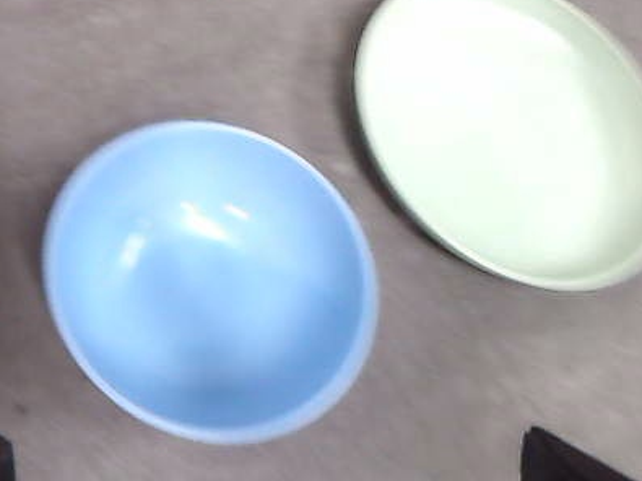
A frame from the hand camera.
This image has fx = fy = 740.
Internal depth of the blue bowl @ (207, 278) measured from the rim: 0.05 m
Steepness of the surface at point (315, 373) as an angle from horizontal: 57 degrees
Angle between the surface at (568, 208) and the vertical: 87 degrees
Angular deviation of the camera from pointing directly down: 31 degrees
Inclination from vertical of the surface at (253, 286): 77 degrees
